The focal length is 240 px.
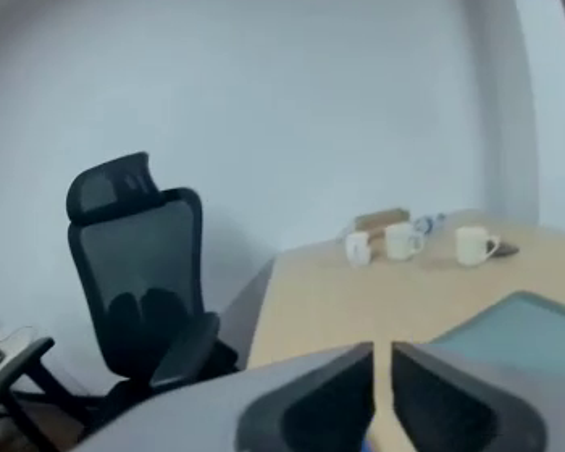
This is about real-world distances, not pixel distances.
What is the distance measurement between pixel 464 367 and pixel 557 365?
1.141ft

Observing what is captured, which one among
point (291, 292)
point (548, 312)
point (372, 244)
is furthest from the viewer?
point (372, 244)

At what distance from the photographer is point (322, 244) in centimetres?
105.4

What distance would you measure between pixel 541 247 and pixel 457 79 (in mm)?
937

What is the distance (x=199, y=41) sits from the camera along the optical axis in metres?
0.929

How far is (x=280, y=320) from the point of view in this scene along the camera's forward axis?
0.553m

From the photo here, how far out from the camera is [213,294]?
1.132m

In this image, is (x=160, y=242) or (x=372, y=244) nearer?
(x=160, y=242)

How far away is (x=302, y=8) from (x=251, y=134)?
2.009 ft

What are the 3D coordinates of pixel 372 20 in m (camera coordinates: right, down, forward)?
(0.332, -0.955, 0.856)

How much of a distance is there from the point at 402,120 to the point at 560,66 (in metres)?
0.993

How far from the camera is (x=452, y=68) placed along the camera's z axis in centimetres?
86.0

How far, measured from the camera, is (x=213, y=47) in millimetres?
933

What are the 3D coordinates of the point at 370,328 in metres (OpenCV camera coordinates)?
(0.160, 0.202, 0.426)

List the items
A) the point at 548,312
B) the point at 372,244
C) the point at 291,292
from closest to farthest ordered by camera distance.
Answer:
the point at 548,312 < the point at 291,292 < the point at 372,244

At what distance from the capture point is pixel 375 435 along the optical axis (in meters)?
0.219

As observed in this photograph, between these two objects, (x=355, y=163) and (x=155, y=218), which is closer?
(x=155, y=218)

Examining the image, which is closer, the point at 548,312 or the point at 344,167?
the point at 548,312

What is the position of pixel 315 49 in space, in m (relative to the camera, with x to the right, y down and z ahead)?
(0.093, -0.759, 0.911)

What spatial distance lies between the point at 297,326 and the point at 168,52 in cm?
117.9

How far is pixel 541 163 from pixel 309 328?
4.160 ft

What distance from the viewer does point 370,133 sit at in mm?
971

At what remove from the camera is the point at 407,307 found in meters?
0.445
